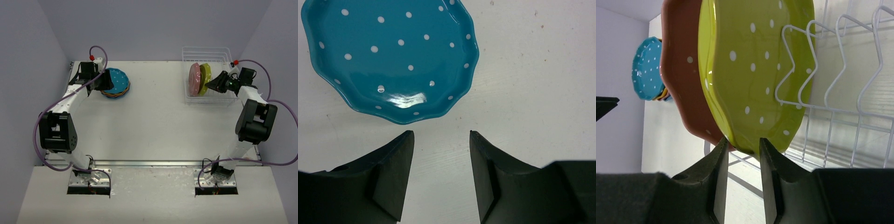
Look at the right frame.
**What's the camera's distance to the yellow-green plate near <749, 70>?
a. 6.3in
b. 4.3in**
a

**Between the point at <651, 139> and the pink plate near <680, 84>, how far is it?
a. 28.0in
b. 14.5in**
a

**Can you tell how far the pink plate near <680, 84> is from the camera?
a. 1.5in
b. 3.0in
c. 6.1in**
c

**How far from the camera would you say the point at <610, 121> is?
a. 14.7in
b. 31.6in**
b

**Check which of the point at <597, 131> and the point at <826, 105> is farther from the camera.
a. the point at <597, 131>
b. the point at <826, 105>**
a

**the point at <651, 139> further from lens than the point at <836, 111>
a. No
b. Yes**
b

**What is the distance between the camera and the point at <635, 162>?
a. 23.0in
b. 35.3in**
b

